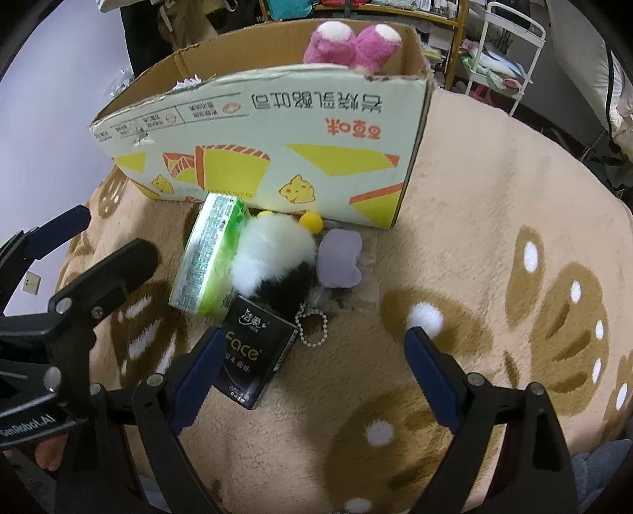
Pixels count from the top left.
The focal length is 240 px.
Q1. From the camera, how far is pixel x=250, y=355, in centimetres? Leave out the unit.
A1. 14.2

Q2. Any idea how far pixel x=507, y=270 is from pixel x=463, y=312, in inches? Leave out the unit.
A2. 2.3

